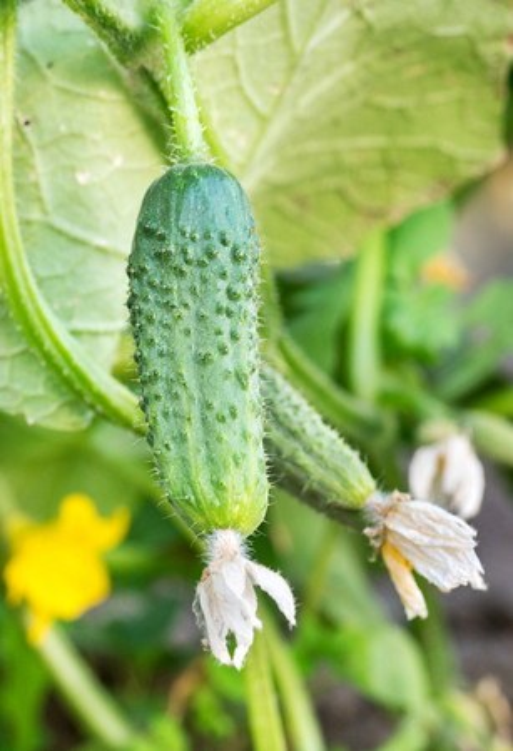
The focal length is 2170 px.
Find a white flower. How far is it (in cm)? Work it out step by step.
Location: (236, 596)
Edges: (236, 533), (236, 666)
Size in pixels = 666 - 533 = 133 px
Actual size ≈ 3.1 cm
Depth = focal length · actual size / size in pixels = 2170 · 3.1 / 133 = 50.6 cm
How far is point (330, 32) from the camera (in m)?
0.649
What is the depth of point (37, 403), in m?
0.626
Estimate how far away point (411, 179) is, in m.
0.738
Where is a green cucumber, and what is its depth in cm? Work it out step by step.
Location: (199, 346)
Edges: (186, 166), (213, 529)
Size in pixels = √((213 - 186)² + (529 - 166)²) = 364 px
Actual size ≈ 8.9 cm
Depth = focal length · actual size / size in pixels = 2170 · 8.9 / 364 = 53.1 cm
